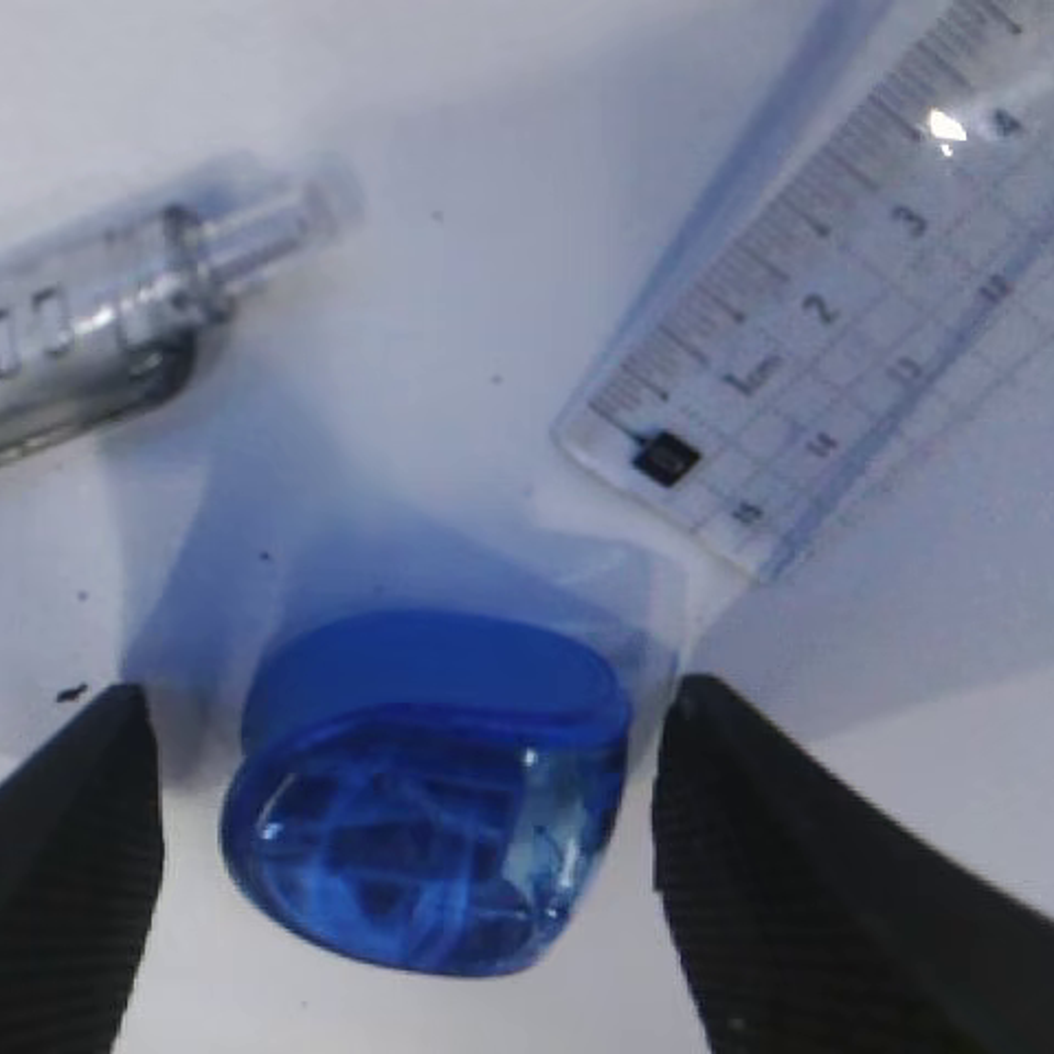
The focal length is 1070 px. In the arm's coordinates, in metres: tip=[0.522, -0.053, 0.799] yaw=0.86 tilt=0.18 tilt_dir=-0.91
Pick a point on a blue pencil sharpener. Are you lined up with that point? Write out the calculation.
Blue pencil sharpener: pixel (420, 815)
Spot straight below the gripper: (402, 711)
Error right in the picture: about 0.002 m
Error up in the picture: about 0.003 m
Picture right, in the arm's axes = (cos(yaw), sin(yaw)) = (cos(0.86), sin(0.86)) = (0.652, 0.758)
Picture up, in the arm's axes = (-sin(yaw), cos(yaw)) = (-0.758, 0.652)
Move = error right * picture right + error up * picture up = 0.002 * (0.652, 0.758) + 0.003 * (-0.758, 0.652) = (-0.001, 0.003) m
Target = tip + move = (0.522, -0.053) + (-0.001, 0.003) = (0.521, -0.050) m
Distance to move = sqrt((-0.001)^2 + 0.003^2) = 0.003 m
Lined up (within 0.02 m)? 0.003 < 0.02, so yes
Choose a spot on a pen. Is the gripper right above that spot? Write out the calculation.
Pen: pixel (16, 385)
Spot straight below the gripper: (402, 711)
Error right in the picture: about -0.034 m
Error up in the picture: about 0.044 m
Picture right, in the arm's axes = (cos(yaw), sin(yaw)) = (cos(0.86), sin(0.86)) = (0.652, 0.758)
Picture up, in the arm's axes = (-sin(yaw), cos(yaw)) = (-0.758, 0.652)
Move = error right * picture right + error up * picture up = -0.034 * (0.652, 0.758) + 0.044 * (-0.758, 0.652) = (-0.056, 0.003) m
Target = tip + move = (0.522, -0.053) + (-0.056, 0.003) = (0.466, -0.050) m
Distance to move = sqrt((-0.056)^2 + 0.003^2) = 0.056 m
Lined up (within 0.02 m)? 0.056 >= 0.02, so no
